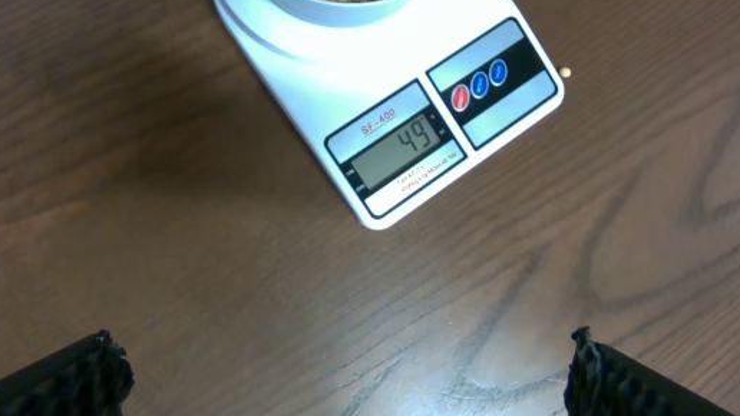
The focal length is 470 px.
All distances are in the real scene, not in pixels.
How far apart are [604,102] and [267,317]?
0.254 m

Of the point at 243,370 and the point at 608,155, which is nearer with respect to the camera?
the point at 243,370

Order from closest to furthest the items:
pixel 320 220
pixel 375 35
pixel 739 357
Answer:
pixel 375 35
pixel 320 220
pixel 739 357

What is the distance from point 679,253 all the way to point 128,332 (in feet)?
1.114

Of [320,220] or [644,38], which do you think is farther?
[644,38]

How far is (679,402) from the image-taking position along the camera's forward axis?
0.069m

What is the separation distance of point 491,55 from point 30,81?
0.274 m

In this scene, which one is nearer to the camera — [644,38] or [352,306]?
[352,306]

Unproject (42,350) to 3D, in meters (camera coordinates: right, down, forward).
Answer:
(-0.182, 0.079, 0.250)

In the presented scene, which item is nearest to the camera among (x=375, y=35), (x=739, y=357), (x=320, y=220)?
(x=375, y=35)

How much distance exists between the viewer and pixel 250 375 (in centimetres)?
26.2

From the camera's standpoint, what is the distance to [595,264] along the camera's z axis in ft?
0.970

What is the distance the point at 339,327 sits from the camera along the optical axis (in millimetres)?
271

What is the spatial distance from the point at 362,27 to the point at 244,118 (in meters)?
0.088

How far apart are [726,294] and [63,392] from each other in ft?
1.189

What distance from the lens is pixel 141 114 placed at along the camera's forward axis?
27.1cm

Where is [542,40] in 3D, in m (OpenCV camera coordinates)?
(0.113, -0.110, 0.308)

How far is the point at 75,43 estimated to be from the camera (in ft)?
0.886

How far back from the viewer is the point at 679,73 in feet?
1.044

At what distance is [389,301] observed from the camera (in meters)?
0.277

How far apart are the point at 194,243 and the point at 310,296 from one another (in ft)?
0.243

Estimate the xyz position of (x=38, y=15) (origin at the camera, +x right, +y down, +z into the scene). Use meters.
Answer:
(-0.200, -0.116, 0.269)

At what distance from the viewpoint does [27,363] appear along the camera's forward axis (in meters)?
0.248
